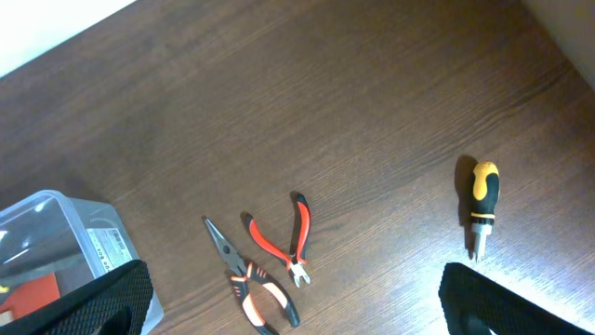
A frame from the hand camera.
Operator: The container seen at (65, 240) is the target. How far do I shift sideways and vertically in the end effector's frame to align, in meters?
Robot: The gripper should go 0.295 metres to the left and 0.174 metres down.
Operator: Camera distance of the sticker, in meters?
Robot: The depth is 0.320 metres.
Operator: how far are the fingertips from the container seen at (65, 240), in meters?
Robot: 0.415 metres from the fingertips.
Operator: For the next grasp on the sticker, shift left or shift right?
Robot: Left, as far as I can tell.
